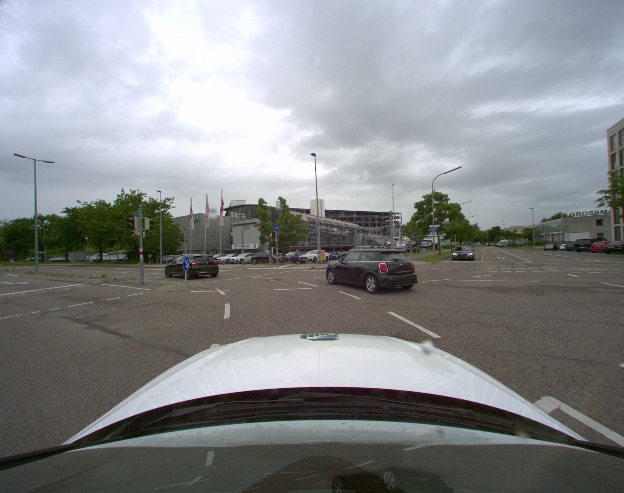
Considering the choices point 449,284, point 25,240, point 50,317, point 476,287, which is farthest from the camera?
point 25,240

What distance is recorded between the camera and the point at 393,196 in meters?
27.6

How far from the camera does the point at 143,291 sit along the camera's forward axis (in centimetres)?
929

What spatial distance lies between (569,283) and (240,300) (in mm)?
10958

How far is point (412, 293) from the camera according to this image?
722cm

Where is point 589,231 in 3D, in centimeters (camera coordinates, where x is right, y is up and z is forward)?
(7134, 352, 6088)

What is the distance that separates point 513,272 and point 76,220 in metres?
59.9

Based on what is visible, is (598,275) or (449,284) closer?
(449,284)

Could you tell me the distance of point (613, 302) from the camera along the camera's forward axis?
5405 mm

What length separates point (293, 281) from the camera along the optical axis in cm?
1099

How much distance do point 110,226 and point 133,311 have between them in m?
38.6

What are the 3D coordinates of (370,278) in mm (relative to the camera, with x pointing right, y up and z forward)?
(1738, -1056, 7477)

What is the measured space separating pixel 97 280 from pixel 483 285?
729 inches

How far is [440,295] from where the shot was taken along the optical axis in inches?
268

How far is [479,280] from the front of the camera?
30.4ft

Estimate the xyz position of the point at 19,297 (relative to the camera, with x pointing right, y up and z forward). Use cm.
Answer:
(-1207, -209, 950)

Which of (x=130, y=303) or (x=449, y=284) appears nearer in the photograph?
(x=130, y=303)

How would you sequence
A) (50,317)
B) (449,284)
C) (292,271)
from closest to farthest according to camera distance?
(50,317), (449,284), (292,271)

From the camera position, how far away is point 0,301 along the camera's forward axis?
8.79 metres

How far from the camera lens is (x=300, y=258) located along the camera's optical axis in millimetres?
24805

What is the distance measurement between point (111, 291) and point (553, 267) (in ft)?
76.7

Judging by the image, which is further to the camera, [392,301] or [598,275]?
[598,275]

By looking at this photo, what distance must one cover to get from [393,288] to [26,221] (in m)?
98.8
